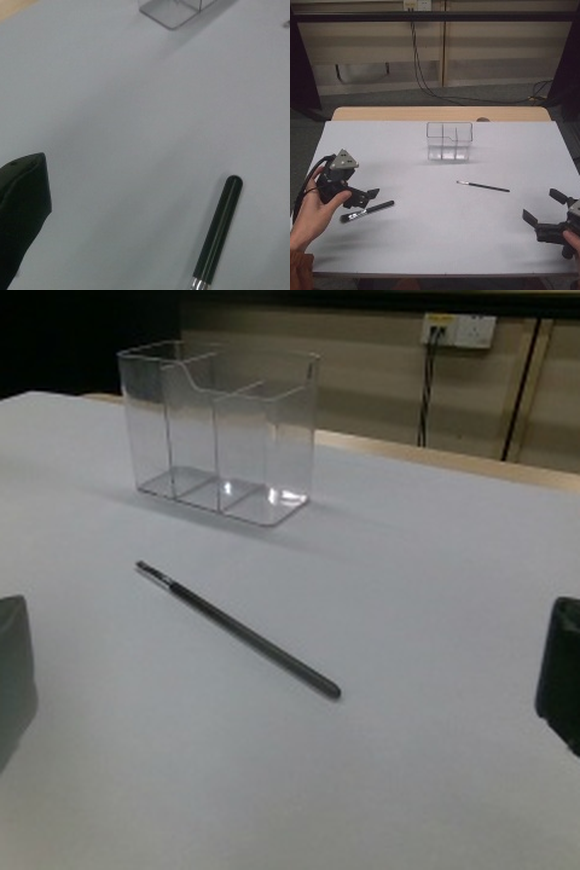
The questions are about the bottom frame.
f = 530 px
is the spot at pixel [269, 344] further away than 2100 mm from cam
no
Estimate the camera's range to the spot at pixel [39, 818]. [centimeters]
About 17.0 cm.
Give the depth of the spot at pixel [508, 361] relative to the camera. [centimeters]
The spot at pixel [508, 361] sits about 135.2 cm away.
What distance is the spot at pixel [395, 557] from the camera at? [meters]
Estimated at 0.322 m.
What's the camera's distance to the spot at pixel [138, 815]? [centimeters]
17.4 cm.
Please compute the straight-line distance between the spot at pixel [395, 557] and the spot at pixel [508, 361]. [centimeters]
Straight line: 125.2 cm.
